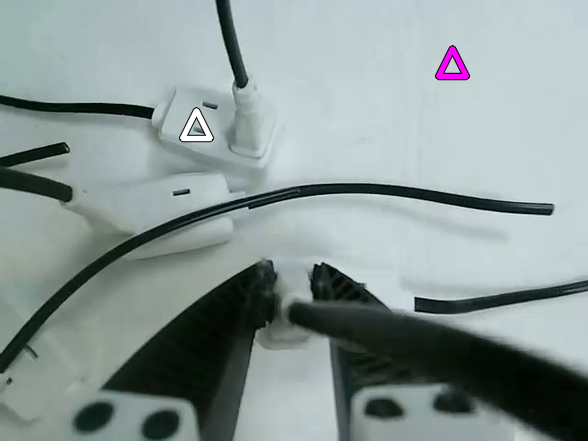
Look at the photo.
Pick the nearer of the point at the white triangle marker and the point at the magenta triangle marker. the point at the white triangle marker
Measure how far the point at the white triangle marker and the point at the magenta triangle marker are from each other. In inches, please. about 5.2 inches
